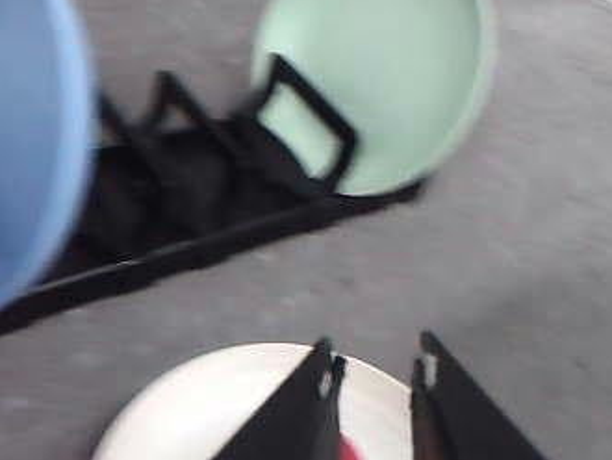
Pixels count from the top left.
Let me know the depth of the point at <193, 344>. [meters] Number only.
0.513
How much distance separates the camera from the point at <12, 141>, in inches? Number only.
18.3
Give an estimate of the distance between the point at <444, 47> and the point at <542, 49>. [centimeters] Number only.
36.4
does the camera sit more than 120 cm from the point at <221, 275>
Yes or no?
no
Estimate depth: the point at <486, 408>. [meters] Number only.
0.104
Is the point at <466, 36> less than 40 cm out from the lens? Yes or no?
no
